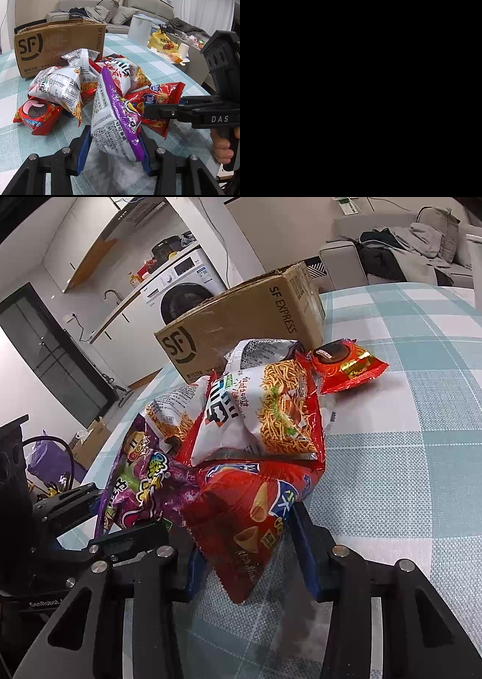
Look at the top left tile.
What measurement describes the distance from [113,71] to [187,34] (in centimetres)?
288.4

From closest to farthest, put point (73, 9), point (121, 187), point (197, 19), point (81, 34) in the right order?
point (121, 187) → point (81, 34) → point (73, 9) → point (197, 19)

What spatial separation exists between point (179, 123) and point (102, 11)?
82.07 inches

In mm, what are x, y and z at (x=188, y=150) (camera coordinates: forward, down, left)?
(202, 116, -154)

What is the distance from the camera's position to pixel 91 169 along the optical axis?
145 millimetres

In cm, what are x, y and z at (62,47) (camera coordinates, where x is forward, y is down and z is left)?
(26.9, -14.0, 15.8)

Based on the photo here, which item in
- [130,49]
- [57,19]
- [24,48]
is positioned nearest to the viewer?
[24,48]

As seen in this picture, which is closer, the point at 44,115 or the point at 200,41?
the point at 44,115

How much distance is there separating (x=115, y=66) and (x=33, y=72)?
0.809 ft

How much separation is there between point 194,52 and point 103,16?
154.6cm

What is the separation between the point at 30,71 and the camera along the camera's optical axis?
0.248 m

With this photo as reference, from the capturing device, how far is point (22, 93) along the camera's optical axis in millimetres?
226

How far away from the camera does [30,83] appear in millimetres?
257

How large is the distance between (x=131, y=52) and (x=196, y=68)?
46.72 inches

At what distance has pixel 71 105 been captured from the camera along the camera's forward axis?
0.149 metres

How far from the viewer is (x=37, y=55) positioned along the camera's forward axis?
0.236 metres

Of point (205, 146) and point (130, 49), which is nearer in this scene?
point (205, 146)

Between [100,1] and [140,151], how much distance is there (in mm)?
2682

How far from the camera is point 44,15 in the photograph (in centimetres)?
154.7

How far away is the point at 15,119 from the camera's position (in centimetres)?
13.9

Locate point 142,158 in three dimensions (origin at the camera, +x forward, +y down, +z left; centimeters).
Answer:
(8.2, 4.9, -1.9)

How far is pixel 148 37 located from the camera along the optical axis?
0.904 metres

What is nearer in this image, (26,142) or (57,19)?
(26,142)
